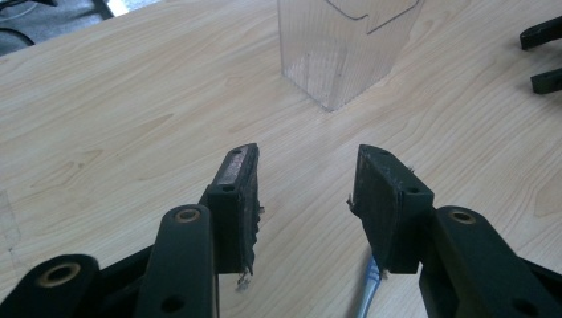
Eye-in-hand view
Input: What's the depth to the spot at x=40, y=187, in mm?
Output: The spot at x=40, y=187 sits about 245 mm away.
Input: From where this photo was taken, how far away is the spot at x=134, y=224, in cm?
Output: I'd say 22.8 cm.
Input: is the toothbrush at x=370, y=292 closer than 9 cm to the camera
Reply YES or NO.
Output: NO
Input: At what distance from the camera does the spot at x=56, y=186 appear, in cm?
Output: That's 24.6 cm.
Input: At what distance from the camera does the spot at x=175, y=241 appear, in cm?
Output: The depth is 6.3 cm.
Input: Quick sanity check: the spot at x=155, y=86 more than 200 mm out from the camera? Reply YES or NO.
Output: YES
